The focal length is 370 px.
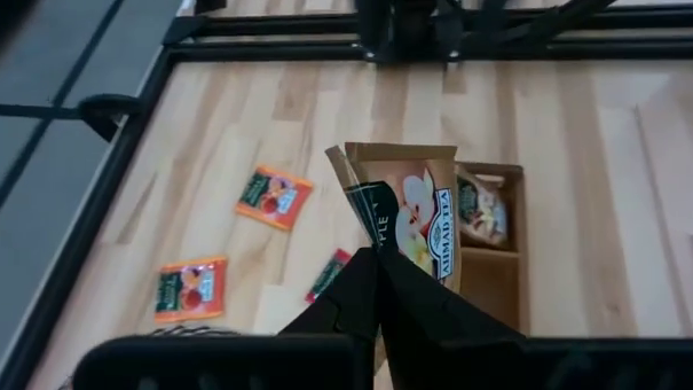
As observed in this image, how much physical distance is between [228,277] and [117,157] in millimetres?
236

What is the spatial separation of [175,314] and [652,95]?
0.582 metres

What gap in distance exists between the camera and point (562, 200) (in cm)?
38.5

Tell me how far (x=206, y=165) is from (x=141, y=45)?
186.3cm

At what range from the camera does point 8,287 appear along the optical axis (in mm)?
1383

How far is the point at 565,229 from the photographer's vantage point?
0.370m

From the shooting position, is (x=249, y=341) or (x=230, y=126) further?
(x=230, y=126)

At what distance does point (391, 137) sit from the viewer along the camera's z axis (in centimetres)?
45.1

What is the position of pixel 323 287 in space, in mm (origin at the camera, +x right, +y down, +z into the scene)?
(-23, 94, 375)

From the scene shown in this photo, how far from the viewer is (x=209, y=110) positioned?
1.693 feet

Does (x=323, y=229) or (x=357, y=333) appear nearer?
(x=357, y=333)

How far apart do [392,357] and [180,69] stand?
59.4cm

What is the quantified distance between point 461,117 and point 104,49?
7.196ft

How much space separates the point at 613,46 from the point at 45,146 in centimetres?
213.5

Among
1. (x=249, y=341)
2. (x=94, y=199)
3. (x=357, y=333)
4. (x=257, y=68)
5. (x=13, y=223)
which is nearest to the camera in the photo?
(x=249, y=341)

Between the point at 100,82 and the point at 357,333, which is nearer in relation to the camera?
the point at 357,333

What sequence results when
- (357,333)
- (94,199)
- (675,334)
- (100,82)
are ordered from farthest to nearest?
(100,82)
(94,199)
(675,334)
(357,333)

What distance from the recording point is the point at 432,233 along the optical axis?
122mm

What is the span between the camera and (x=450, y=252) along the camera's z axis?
130 millimetres

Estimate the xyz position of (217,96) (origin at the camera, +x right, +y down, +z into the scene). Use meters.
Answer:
(-0.184, -0.139, 0.527)

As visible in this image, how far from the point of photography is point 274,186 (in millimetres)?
439

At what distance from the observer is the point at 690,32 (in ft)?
1.445

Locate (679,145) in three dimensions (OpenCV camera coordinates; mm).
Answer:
(355, -53, 393)
